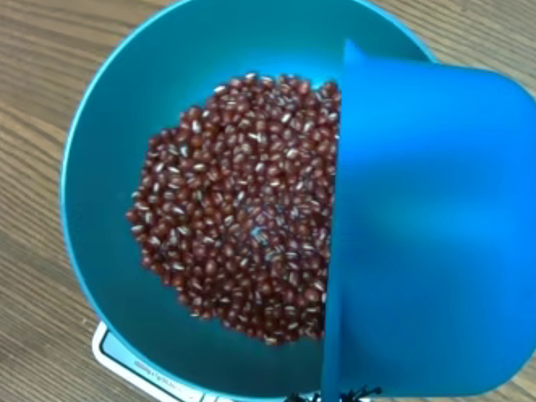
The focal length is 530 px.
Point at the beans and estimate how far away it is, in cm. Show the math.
Position in the image: (240, 203)
Edge pixels: (221, 322), (239, 77)
Size in pixels = √((239 - 221)² + (322 - 77)²) = 246 px
Actual size ≈ 11.9 cm
Distance from the camera = focal length · actual size / size in pixels = 530 · 11.9 / 246 = 25.6 cm
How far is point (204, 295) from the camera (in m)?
0.243
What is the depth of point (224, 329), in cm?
23.7
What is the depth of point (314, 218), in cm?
25.4
